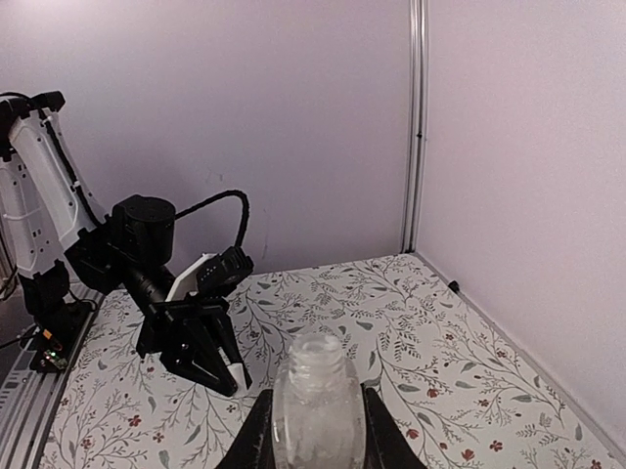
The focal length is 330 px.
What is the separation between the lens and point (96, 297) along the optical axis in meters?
0.596

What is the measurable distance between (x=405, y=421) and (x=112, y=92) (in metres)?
0.756

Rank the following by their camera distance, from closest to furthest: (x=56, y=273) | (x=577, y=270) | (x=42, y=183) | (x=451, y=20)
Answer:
(x=42, y=183) < (x=577, y=270) < (x=56, y=273) < (x=451, y=20)

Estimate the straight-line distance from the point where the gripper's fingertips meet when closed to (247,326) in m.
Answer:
0.470

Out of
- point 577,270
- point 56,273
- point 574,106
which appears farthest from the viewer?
point 56,273

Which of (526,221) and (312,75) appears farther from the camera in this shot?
(312,75)

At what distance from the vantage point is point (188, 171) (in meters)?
0.648

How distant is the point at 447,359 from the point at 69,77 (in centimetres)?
87.1

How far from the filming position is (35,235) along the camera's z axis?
0.382 m

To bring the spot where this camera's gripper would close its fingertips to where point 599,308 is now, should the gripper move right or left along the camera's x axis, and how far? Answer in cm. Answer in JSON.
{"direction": "right", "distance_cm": 38.1}

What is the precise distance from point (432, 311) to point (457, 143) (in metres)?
0.331

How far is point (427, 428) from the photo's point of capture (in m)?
0.343

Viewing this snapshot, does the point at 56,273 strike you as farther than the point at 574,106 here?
Yes

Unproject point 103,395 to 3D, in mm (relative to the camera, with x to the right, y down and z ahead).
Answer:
(-303, 233, 372)

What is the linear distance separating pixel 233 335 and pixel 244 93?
0.489 meters

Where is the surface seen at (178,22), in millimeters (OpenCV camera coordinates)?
(-266, -412, 526)

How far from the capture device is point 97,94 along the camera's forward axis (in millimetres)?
537

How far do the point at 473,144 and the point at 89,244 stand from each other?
63.2cm

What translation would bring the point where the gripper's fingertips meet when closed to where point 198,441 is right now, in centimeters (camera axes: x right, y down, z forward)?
(-14.1, 19.8, 23.6)

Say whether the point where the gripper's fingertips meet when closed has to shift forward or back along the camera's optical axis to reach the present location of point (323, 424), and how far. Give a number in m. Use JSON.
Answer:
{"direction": "back", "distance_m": 0.030}

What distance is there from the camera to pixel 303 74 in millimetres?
627

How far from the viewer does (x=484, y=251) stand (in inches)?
22.39

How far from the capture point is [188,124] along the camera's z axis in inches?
24.11

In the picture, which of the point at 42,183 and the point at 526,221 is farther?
the point at 526,221

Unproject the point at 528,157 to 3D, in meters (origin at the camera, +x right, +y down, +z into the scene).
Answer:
(0.334, -0.117, 0.436)

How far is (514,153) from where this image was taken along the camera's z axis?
1.517 feet

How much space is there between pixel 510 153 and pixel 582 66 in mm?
197
